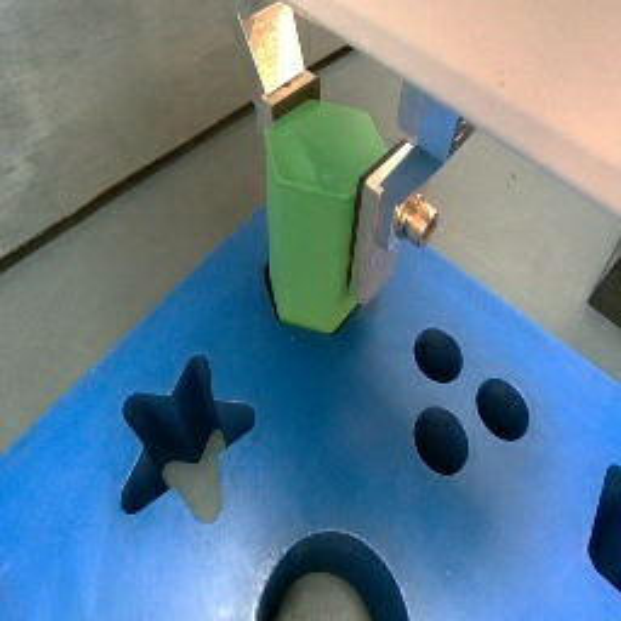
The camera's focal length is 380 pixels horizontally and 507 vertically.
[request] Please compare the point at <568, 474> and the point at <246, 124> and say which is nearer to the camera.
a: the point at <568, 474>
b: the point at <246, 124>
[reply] a: the point at <568, 474>
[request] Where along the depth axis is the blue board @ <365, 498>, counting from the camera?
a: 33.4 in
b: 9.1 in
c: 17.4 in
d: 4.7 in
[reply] d: 4.7 in
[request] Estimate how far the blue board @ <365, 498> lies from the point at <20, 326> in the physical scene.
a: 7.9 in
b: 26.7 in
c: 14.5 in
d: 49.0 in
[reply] a: 7.9 in
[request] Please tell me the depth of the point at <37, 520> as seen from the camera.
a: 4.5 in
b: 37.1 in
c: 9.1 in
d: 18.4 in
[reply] a: 4.5 in
